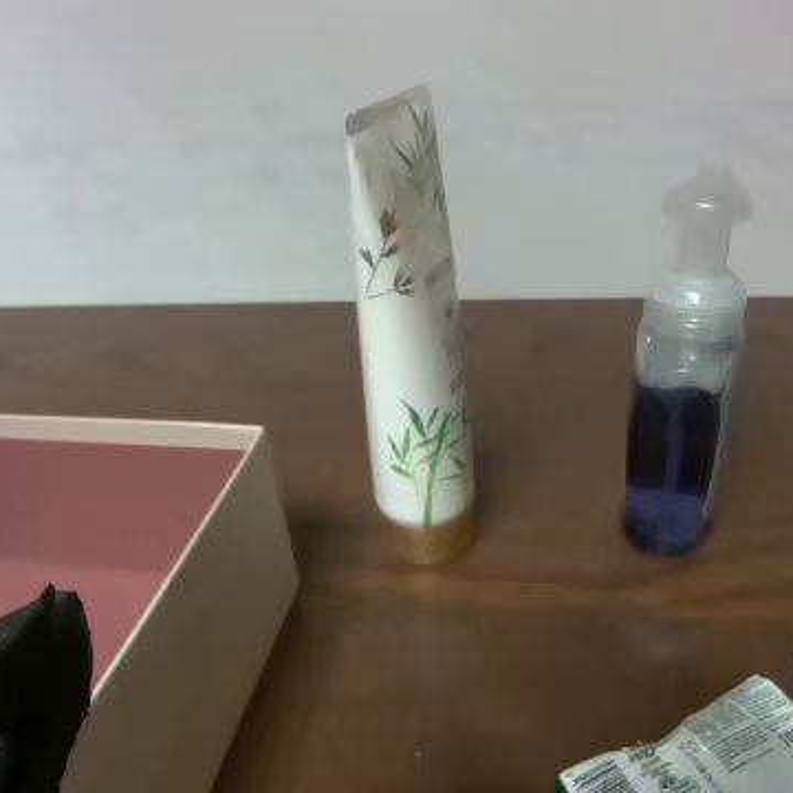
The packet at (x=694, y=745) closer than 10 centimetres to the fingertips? No.
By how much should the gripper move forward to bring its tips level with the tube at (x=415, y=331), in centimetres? 19.3 centimetres.
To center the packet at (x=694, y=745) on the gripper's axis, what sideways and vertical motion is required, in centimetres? 7.9 centimetres to the right and 12.3 centimetres down.
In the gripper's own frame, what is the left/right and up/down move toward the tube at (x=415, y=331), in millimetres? 12 millimetres to the left and 23 millimetres down.
